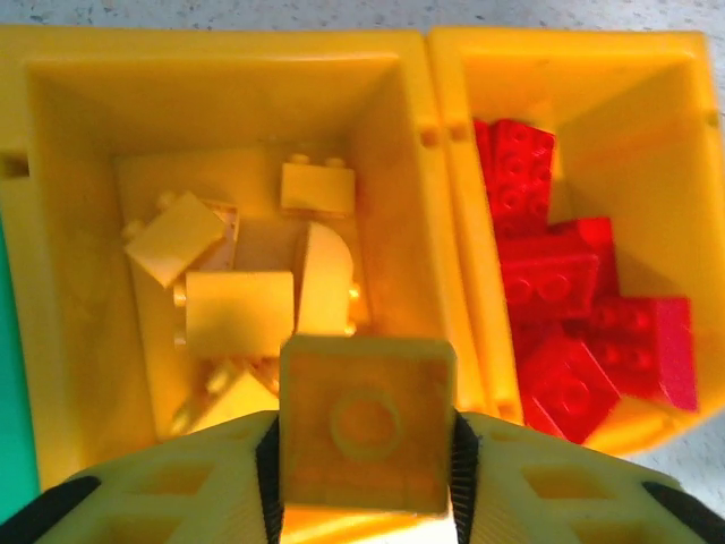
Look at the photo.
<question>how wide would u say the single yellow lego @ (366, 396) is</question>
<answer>Somewhere near 3.1cm.</answer>
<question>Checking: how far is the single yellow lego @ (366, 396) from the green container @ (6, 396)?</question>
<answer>Estimated: 8.8cm.</answer>
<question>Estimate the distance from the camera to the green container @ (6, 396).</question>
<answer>About 10.3cm.</answer>
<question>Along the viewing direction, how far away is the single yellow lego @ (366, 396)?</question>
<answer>It's 7.9cm away.</answer>
